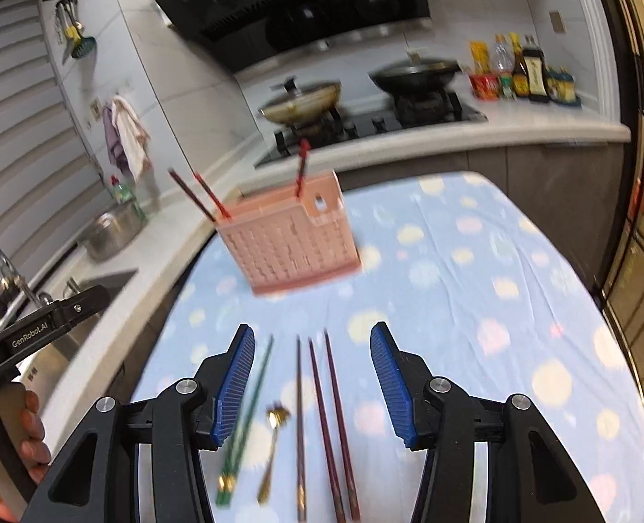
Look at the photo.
What's the distance to the spot at pixel (156, 71) from the camera position?
=> About 25.7 inches from the camera.
How much farther into the scene does the spot at pixel (355, 223) lie than the spot at pixel (209, 344)?
=> 5.6 inches farther.
Tell me how far into the scene the spot at pixel (390, 129) sits, measured from the camera.
=> Roughly 30.9 inches from the viewpoint.
